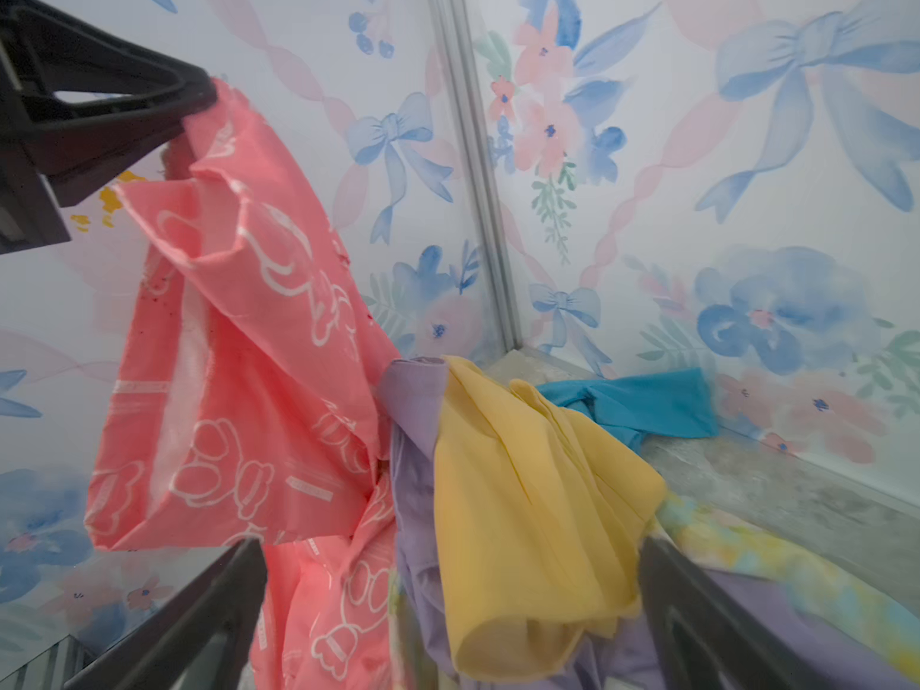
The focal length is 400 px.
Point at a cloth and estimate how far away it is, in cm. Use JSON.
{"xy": [721, 543], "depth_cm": 32.7}
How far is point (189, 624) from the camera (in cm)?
6.8
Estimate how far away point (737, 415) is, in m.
0.485
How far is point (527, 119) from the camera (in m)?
0.547
